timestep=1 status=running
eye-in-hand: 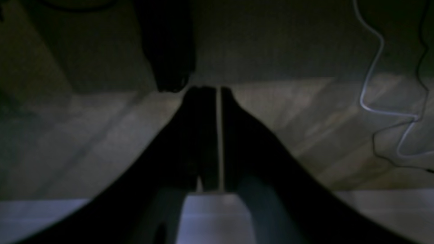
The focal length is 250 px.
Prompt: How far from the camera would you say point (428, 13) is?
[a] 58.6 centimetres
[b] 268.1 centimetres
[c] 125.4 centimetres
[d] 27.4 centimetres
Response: a

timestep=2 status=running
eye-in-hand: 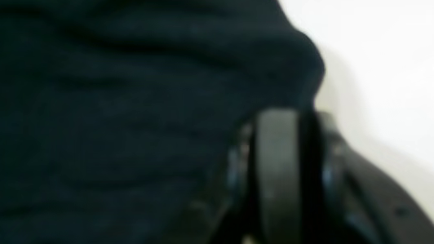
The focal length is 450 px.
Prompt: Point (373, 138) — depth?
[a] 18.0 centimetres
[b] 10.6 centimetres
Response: b

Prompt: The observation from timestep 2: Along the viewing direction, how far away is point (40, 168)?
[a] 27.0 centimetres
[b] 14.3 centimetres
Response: b

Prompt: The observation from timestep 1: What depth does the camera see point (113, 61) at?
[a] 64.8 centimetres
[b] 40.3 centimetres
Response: a

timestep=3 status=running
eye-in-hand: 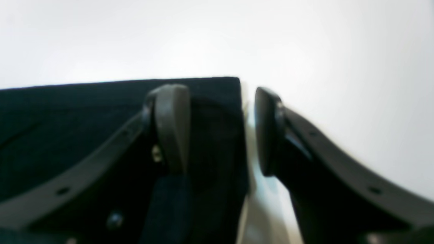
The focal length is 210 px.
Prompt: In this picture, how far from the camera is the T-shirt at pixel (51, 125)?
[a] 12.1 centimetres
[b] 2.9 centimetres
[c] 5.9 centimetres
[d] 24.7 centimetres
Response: a

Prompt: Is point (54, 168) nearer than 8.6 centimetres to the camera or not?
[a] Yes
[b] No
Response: b

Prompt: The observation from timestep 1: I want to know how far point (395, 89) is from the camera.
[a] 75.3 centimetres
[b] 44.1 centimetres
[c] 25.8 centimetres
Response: a

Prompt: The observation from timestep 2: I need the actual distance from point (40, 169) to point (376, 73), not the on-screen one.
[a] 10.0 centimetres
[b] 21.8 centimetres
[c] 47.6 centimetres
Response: a

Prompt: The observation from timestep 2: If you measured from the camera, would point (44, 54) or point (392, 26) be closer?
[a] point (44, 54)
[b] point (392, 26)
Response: b

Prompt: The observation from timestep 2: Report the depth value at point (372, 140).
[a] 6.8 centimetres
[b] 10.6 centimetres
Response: b

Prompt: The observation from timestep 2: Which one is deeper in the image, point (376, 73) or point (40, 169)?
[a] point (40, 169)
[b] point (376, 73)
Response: a

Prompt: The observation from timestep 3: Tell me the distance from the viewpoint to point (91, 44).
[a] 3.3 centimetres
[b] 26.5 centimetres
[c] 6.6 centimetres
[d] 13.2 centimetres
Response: d

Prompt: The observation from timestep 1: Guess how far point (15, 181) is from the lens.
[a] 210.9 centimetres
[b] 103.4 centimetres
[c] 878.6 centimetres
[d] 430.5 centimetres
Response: b

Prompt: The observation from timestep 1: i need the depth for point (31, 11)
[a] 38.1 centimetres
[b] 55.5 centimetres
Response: b

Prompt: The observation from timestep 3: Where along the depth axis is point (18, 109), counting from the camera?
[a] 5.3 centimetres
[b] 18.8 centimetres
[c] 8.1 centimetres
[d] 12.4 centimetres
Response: d

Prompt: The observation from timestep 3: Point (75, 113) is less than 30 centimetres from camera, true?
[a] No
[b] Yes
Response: b

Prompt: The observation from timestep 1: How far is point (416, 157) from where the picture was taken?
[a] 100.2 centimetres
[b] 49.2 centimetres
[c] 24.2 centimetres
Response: a

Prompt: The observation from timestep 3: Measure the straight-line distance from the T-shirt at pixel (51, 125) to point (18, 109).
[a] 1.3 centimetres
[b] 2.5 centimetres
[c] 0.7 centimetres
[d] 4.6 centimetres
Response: b

